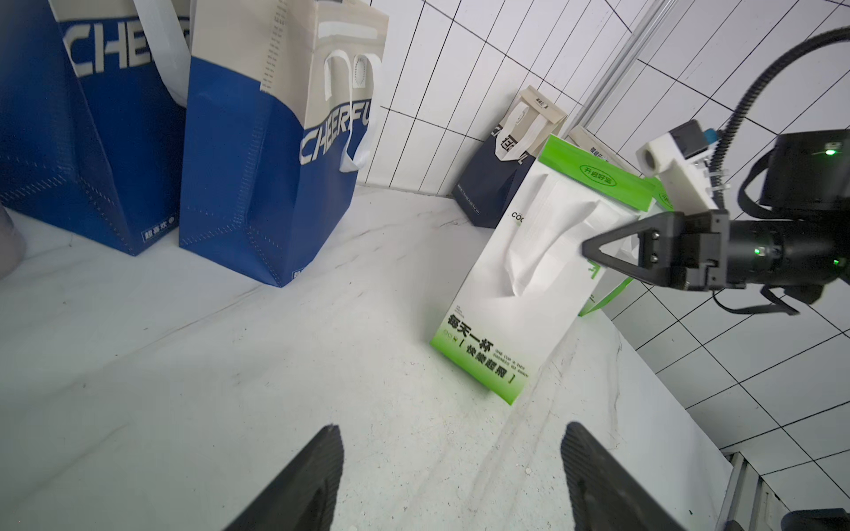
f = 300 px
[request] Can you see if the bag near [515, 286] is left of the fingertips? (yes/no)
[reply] no
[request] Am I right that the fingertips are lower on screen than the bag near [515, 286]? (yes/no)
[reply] yes
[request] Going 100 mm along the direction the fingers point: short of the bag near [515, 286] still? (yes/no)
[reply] yes
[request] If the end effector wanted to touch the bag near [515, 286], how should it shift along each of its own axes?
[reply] 83 mm right, 79 mm down, 224 mm forward
